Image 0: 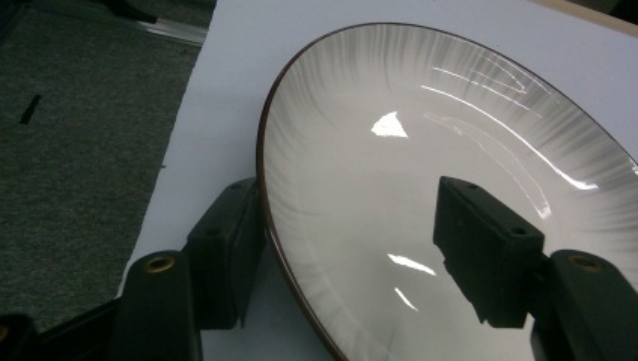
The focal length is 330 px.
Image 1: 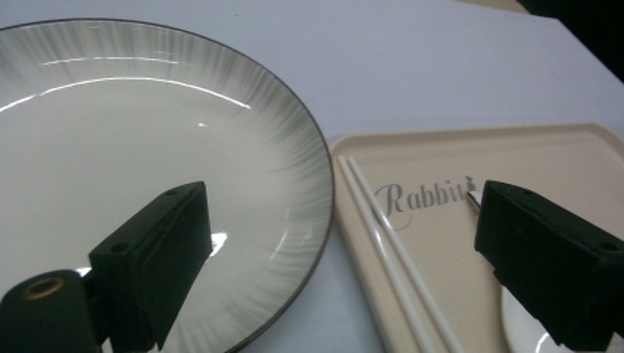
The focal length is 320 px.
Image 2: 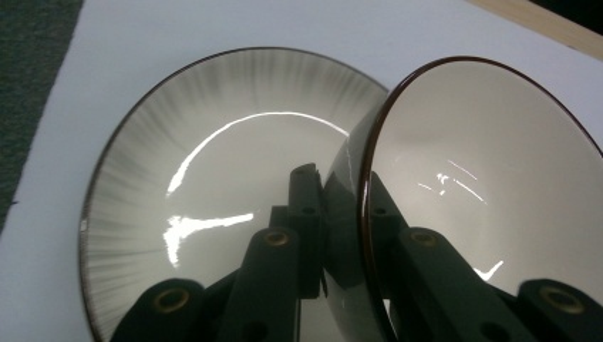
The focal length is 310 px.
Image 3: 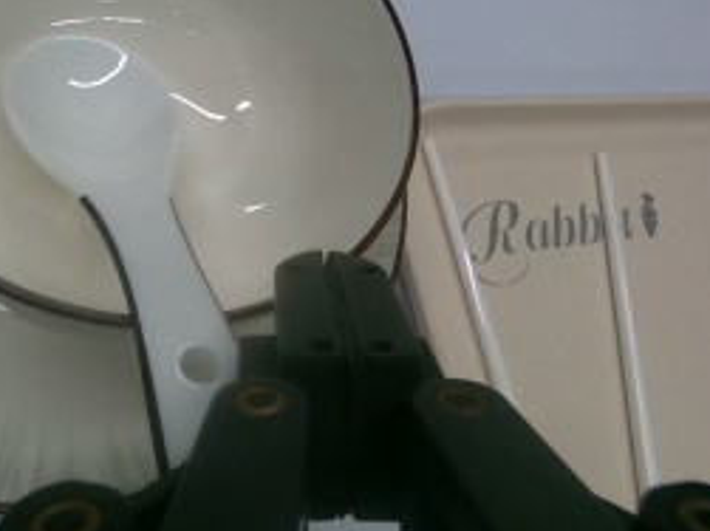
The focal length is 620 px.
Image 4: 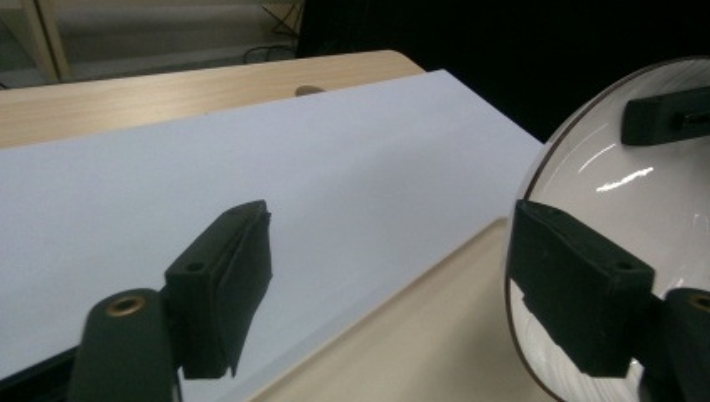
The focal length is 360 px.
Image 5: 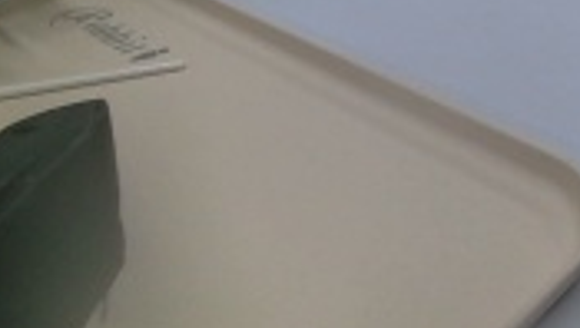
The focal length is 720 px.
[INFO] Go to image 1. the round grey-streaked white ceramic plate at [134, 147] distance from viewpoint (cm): 17.3
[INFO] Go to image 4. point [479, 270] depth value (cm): 31.0
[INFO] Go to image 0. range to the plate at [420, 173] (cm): 15.9
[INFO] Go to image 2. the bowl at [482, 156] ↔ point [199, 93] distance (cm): 14.0
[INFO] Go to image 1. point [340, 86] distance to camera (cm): 26.1
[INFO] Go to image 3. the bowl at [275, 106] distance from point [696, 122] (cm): 21.9
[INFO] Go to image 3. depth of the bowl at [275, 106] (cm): 17.3
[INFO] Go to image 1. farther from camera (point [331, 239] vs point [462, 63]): point [462, 63]
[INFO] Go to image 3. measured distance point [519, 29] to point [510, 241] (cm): 10.5
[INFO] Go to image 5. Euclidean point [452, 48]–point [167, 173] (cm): 14.5
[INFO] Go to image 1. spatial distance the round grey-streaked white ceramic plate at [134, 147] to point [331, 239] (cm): 12.0
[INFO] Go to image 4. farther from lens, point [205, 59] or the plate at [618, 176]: point [205, 59]
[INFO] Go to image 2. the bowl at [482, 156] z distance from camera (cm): 15.0
